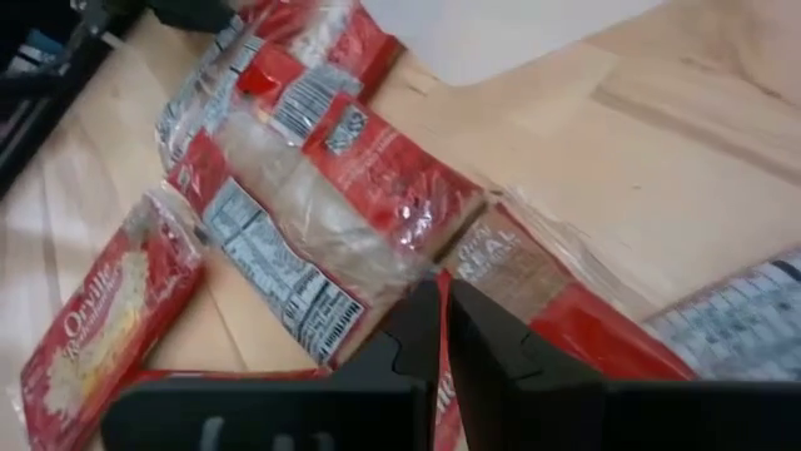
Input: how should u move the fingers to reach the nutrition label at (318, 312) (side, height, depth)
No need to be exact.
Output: Looks like 5 cm left, 3 cm down and 5 cm forward.
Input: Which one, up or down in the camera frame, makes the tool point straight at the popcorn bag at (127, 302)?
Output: Down, in the image.
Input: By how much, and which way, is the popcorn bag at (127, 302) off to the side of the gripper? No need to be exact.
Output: Roughly 19 cm left for the popcorn bag at (127, 302).
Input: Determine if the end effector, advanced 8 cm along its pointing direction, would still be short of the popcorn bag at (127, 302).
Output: Yes
